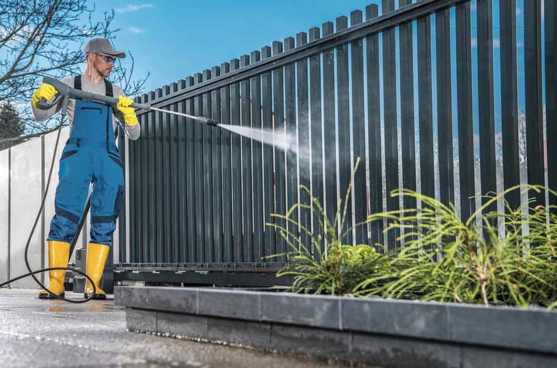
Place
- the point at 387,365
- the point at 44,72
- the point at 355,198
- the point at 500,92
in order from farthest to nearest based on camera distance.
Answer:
the point at 44,72
the point at 355,198
the point at 500,92
the point at 387,365

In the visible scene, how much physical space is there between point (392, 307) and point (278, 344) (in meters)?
0.59

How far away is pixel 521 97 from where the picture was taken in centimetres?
398

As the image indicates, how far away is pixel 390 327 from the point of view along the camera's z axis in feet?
6.93

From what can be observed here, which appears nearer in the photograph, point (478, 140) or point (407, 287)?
point (407, 287)

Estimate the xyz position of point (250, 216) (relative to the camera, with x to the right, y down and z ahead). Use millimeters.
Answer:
(-262, 301, 6016)

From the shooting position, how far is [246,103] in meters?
6.09

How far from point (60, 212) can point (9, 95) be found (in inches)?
301

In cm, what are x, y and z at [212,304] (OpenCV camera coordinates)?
(-28, 52, 276)

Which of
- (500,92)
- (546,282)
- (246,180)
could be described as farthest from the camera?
(246,180)

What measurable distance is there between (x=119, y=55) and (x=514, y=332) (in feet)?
16.2

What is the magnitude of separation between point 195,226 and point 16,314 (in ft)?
8.26

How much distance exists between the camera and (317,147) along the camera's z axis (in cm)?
530

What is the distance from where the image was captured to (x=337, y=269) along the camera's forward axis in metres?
2.77

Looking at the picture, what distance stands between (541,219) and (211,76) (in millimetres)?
4025

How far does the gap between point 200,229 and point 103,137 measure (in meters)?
1.47

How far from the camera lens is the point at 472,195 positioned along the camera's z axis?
420 cm

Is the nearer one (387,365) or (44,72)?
(387,365)

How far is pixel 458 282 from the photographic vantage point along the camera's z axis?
2.65m

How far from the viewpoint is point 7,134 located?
14.9 meters

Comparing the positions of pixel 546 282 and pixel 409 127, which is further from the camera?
pixel 409 127

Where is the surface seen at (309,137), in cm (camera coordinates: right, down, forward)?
(26, -39, 538)

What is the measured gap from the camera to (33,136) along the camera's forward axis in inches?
554
